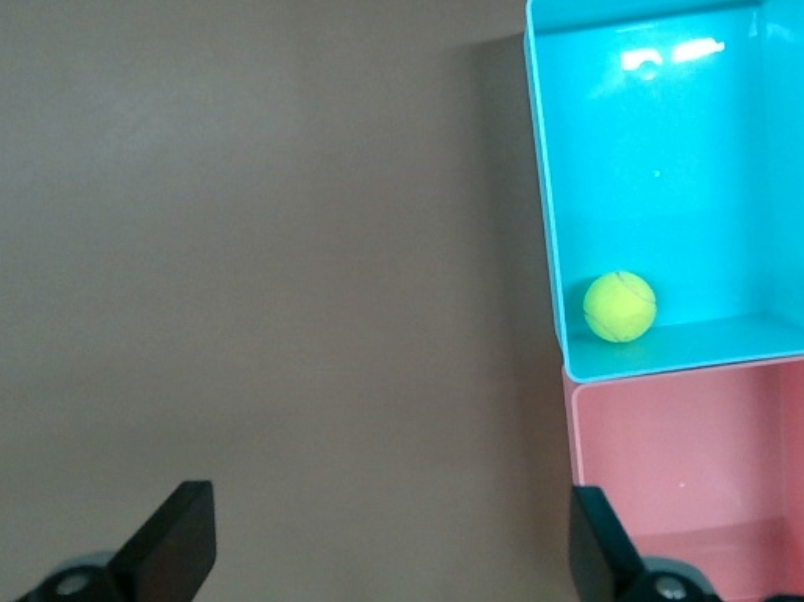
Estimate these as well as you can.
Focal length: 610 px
the yellow-green tennis ball @ x=620, y=304 from gripper fingertips:
43 cm
side offset the blue bin @ x=541, y=150:
Right 10 cm
